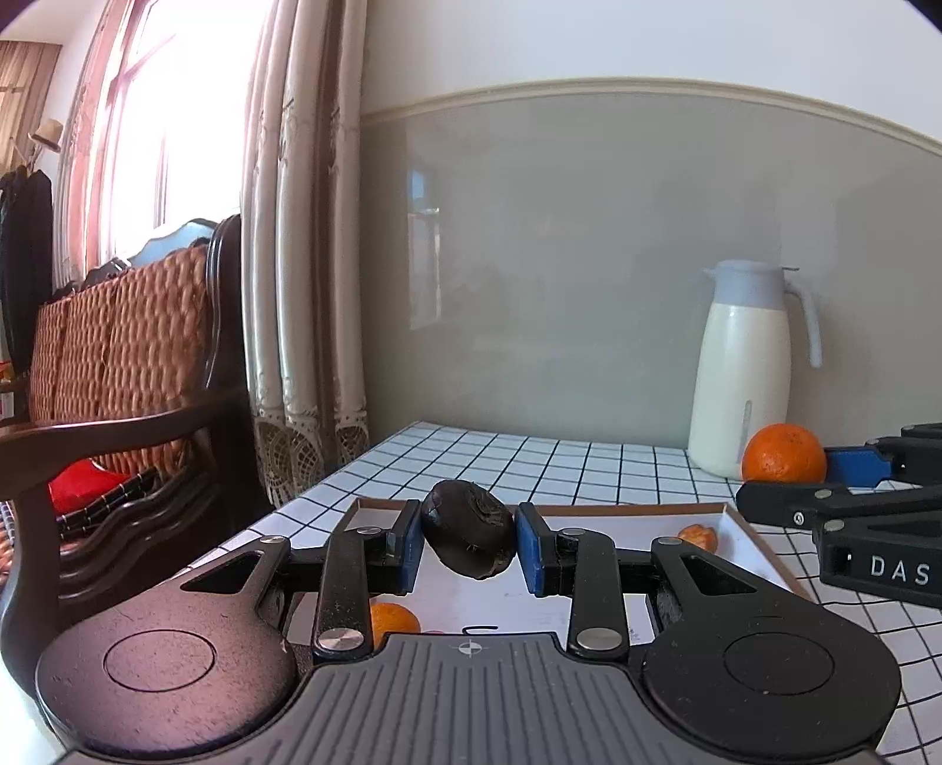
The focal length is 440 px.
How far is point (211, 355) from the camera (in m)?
0.688
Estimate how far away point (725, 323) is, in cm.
46.0
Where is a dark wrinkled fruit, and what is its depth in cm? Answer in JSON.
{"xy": [469, 527], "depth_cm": 13.1}
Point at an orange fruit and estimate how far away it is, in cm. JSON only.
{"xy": [783, 452], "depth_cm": 15.0}
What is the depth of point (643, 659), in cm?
5.6
